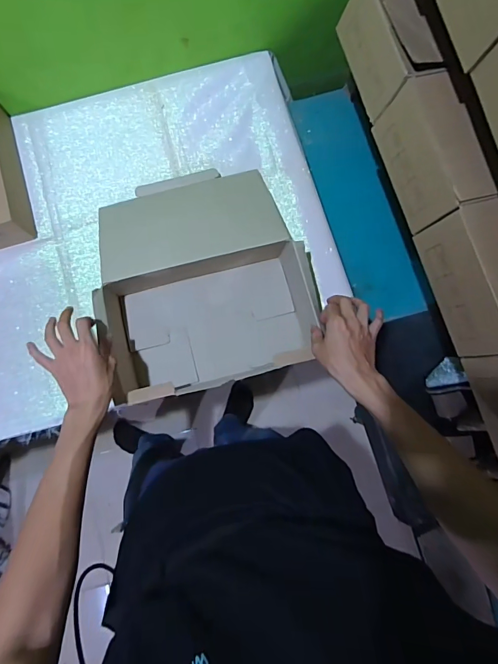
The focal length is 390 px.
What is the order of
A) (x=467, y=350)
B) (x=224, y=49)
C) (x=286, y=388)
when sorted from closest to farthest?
(x=467, y=350) < (x=224, y=49) < (x=286, y=388)

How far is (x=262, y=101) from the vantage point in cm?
74.1

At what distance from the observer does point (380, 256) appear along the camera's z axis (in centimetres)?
88.9

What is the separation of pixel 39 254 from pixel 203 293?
0.327 metres

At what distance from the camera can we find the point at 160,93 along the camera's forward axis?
0.745m

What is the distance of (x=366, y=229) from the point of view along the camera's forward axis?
2.904 feet

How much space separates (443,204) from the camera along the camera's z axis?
0.546m

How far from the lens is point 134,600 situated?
410 millimetres

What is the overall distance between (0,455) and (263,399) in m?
0.956

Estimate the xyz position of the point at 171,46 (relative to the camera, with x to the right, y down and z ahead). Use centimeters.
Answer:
(-15.3, -55.5, 67.5)

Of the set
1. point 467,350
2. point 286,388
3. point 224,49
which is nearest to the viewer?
point 467,350

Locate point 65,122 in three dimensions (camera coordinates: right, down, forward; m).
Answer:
(-0.384, -0.437, 0.715)

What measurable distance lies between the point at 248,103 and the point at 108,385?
1.992ft

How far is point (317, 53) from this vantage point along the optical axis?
79.9 centimetres

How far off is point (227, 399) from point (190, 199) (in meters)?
0.905

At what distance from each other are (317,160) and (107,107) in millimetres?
485

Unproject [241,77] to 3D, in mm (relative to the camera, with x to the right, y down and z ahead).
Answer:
(-19, -527, 744)

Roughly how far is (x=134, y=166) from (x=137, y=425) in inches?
38.65

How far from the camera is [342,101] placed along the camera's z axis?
0.877 metres

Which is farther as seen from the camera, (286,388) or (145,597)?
(286,388)

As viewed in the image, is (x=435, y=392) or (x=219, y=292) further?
(x=435, y=392)

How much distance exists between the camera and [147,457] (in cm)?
87.9
